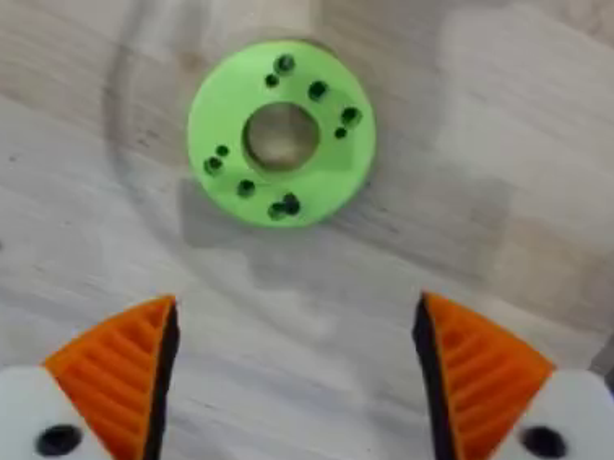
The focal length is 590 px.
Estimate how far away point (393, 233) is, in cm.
32.2
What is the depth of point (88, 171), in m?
0.30
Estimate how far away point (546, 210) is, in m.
0.32
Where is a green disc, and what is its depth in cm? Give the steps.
Pixel: (285, 72)
Endpoints: (189, 134), (376, 134)
Span in the image = 376 - 189 = 187 px
Real span ~ 8.7 cm
Distance from the camera = focal length * real span / span in the image = 590 * 8.7 / 187 = 27.4 cm
